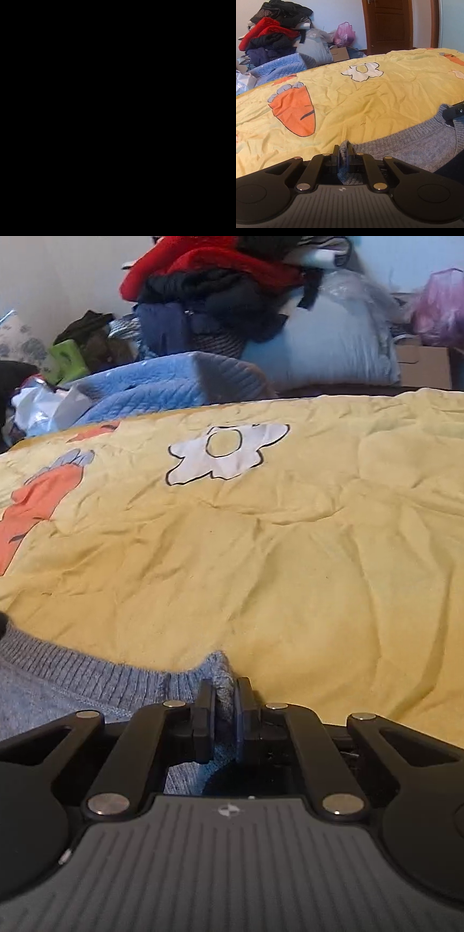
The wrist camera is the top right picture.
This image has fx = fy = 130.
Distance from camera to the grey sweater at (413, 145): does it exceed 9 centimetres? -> yes
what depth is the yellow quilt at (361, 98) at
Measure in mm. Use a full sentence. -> The yellow quilt at (361, 98) sits 229 millimetres from the camera.
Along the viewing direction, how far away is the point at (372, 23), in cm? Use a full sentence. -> The point at (372, 23) lies at roughly 165.6 centimetres from the camera.
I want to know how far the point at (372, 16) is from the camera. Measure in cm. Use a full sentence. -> From the viewpoint of this photo, the point at (372, 16) is 158.4 centimetres away.
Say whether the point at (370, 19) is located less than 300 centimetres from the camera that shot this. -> yes
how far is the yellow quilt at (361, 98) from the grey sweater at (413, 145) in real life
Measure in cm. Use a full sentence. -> The actual distance between the grey sweater at (413, 145) and the yellow quilt at (361, 98) is close to 12.1 centimetres.
